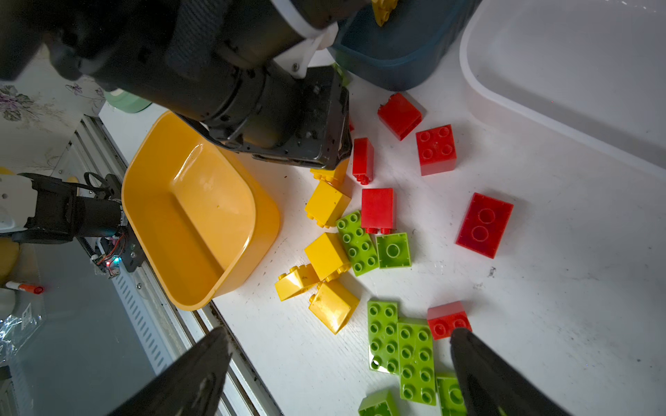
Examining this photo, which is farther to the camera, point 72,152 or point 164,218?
point 72,152

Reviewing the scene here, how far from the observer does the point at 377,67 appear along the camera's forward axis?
234 millimetres

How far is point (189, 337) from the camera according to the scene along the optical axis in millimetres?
347

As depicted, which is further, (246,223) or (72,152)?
(72,152)

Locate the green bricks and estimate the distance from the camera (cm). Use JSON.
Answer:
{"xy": [415, 356], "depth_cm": 22.1}

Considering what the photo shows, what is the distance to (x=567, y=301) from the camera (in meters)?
0.200

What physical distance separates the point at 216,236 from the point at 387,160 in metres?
0.266

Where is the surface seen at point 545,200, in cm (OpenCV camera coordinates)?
(19.5, -0.6, 21.4)

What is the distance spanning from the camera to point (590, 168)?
20.2cm

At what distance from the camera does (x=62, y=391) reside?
0.444 meters

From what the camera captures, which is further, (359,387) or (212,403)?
(359,387)

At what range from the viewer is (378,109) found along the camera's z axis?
0.897 ft

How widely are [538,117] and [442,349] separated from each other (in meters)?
0.206

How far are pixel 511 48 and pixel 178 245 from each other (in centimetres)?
46.5

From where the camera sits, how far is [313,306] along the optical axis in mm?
248

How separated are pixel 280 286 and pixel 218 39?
20.6cm

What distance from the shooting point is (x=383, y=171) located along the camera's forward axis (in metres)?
0.272

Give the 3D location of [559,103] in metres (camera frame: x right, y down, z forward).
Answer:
(0.213, -0.091, 0.218)
